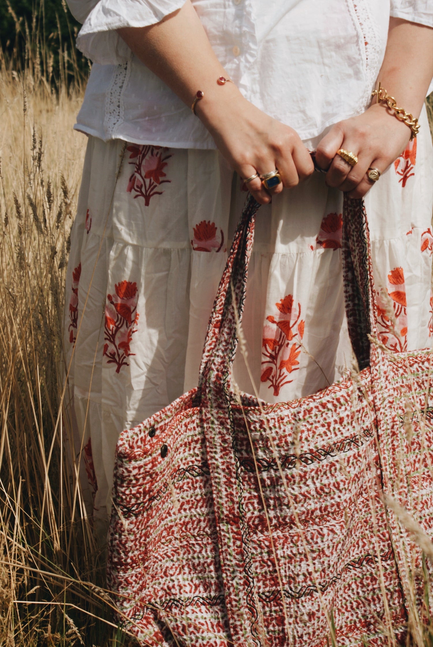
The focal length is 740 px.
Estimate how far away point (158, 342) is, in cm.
88.4
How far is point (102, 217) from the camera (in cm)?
89.2
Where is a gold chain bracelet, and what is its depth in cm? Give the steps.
Position in the image: (397, 110)
Edges: (377, 89), (418, 132)
Size in pixels = sqrt((418 - 377)^2 + (132 - 89)^2) = 59 px
Actual size: about 6.5 cm
Distance from the camera = focal length * actual size / size in pixels = 740 * 6.5 / 59 = 81.5 cm
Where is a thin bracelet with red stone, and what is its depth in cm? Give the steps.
Position in the image: (202, 93)
Edges: (191, 106), (228, 78)
Size in pixels = sqrt((228 - 191)^2 + (106 - 78)^2) = 46 px
Actual size: about 4.8 cm
Distance from the camera = focal length * actual size / size in pixels = 740 * 4.8 / 46 = 77.2 cm
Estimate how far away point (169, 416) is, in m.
0.769
